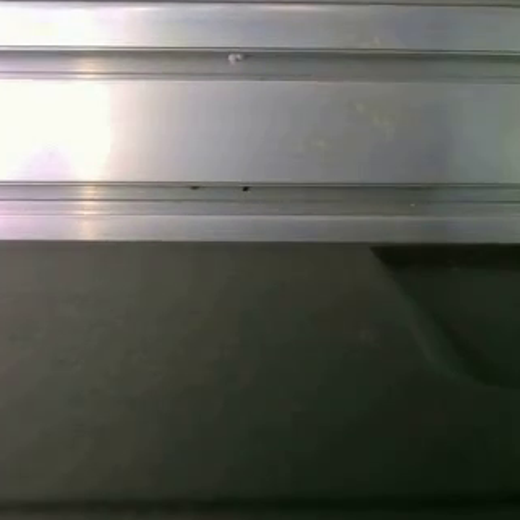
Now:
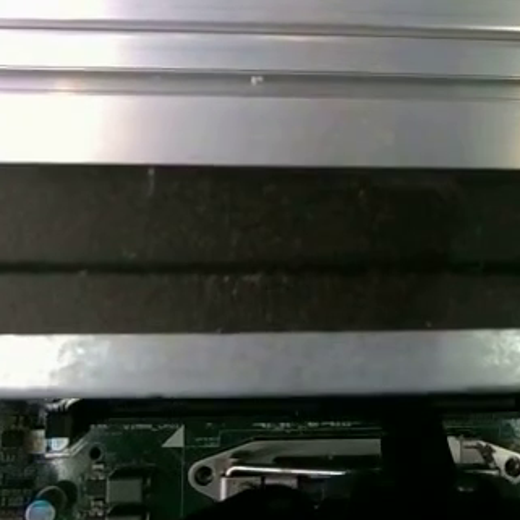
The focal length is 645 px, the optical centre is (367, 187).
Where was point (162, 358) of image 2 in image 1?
out of view
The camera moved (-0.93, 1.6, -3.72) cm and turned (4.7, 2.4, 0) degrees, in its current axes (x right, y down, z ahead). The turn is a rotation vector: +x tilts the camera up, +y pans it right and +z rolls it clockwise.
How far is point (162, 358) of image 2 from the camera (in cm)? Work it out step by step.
Same point in image 1: out of view, so can't triangulate
Depth by eye ≈ 5.2 cm
